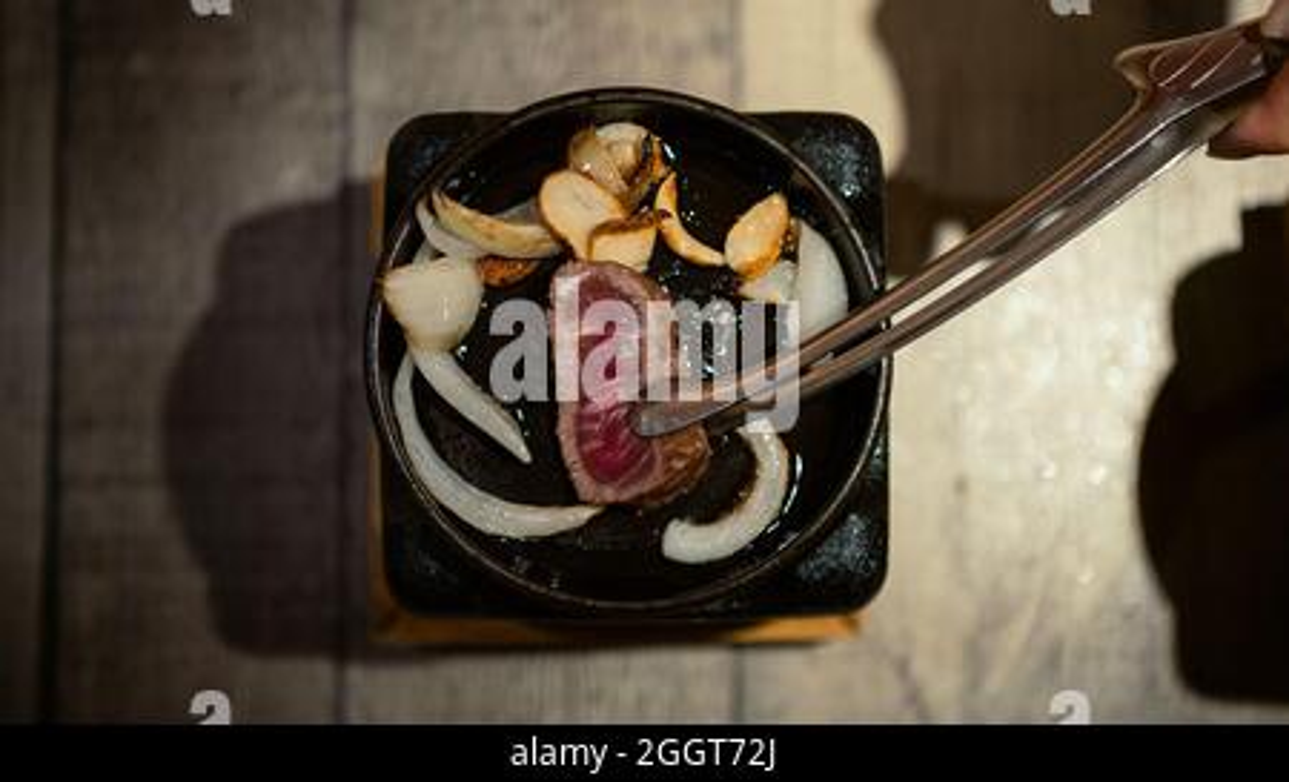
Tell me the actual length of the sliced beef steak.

2.6 in.

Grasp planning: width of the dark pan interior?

5.5 in.

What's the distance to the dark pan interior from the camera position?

22.0 in.

